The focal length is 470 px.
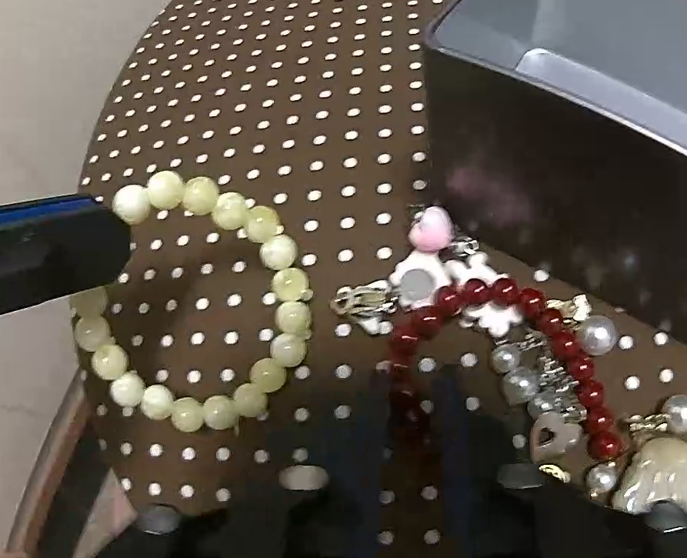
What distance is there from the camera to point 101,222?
0.098 meters

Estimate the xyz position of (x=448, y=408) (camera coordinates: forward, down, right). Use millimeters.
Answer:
(101, 29, 23)

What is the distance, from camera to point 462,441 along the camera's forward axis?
9.0 cm

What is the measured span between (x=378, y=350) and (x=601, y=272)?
0.216 ft

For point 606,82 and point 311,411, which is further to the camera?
point 606,82

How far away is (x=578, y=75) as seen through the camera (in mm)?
155

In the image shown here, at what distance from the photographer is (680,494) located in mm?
92

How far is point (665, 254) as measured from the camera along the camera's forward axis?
0.298 ft

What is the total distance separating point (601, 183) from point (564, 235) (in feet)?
0.084

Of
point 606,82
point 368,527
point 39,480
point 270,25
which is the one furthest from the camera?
point 39,480

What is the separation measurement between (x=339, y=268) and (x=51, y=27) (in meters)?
0.682

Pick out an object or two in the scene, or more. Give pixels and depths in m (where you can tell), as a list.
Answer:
- grey box (671, 223): 0.082 m
- red bead bracelet (495, 346)

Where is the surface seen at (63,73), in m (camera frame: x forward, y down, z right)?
(0.585, -0.304, -0.437)

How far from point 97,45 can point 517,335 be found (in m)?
0.764

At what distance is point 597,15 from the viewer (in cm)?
13.2

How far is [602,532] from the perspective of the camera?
0.061m

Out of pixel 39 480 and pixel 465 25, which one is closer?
pixel 465 25

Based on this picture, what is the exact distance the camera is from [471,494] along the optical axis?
76mm
